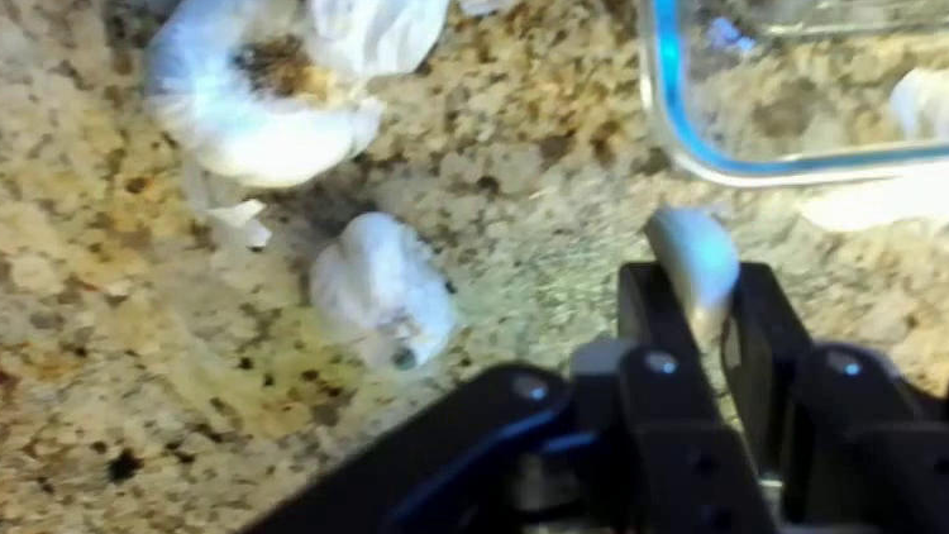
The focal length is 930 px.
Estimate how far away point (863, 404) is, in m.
0.118
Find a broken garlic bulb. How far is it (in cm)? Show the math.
Position in the image: (256, 129)
Edges: (183, 0), (315, 175)
Size in pixels = sqrt((315 - 183)^2 + (175 - 0)^2) = 219 px
Real size ≈ 5.9 cm
Depth = focal length * real size / size in pixels = 930 * 5.9 / 219 = 25.1 cm
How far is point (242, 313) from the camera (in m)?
0.337
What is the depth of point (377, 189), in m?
0.312
